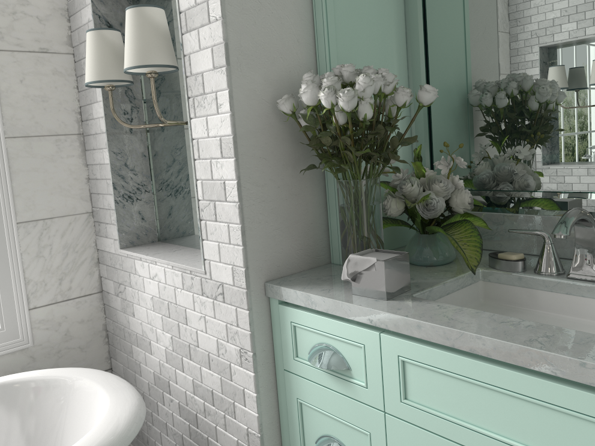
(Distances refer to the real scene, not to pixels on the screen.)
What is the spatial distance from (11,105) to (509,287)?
2079 millimetres

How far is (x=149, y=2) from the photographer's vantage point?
85.6 inches

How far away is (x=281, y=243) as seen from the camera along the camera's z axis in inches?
67.3

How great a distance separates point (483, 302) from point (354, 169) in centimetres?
58

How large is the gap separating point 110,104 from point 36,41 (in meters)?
0.56

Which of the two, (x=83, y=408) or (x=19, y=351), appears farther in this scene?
(x=19, y=351)

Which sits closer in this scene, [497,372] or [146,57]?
[497,372]

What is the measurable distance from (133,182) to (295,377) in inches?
46.8

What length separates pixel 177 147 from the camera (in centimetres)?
218

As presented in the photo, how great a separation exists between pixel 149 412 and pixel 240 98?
1.50 metres

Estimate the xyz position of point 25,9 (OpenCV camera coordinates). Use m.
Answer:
(-1.17, -0.92, 2.25)

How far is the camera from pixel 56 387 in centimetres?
203

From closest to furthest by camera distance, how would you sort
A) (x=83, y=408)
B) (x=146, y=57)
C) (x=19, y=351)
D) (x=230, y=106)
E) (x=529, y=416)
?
(x=529, y=416)
(x=230, y=106)
(x=146, y=57)
(x=83, y=408)
(x=19, y=351)

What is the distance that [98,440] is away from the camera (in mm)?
1570

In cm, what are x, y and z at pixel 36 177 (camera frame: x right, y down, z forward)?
(-115, -20, 233)

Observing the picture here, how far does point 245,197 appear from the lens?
63.2 inches

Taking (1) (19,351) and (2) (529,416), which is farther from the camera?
(1) (19,351)

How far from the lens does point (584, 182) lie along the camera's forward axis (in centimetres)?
160

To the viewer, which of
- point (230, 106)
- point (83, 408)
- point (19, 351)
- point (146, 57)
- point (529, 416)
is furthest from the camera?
point (19, 351)

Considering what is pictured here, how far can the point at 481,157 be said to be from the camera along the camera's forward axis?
1.83 metres

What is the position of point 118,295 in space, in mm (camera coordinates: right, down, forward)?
(-807, 327, 2418)

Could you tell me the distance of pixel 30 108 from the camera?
2297 millimetres

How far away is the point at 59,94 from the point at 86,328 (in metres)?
1.09
